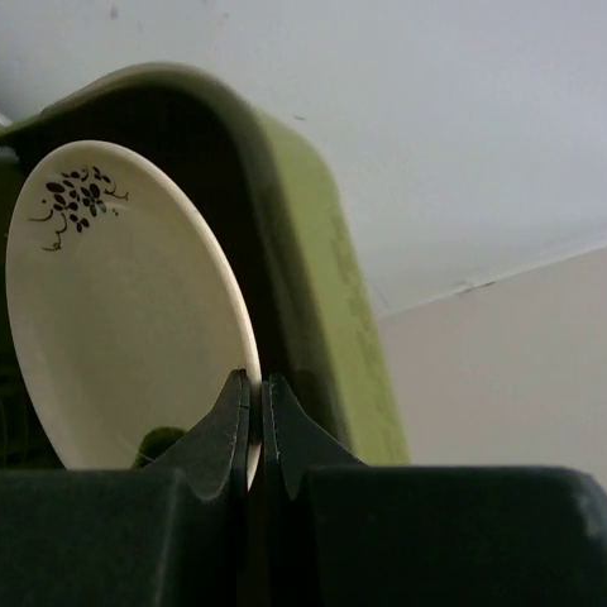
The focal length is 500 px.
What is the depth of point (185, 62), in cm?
43.2
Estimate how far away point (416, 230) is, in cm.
58.2
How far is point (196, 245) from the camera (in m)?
0.146
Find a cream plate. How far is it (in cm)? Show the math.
Position in the image: (124, 318)
Opposite edges: (53, 152), (170, 427)
Span in pixels = sqrt((170 - 53)^2 + (427 - 152)^2) = 299 px
Actual span: about 10.0 cm
Depth = focal length * actual span / span in pixels = 500 * 10.0 / 299 = 16.7 cm
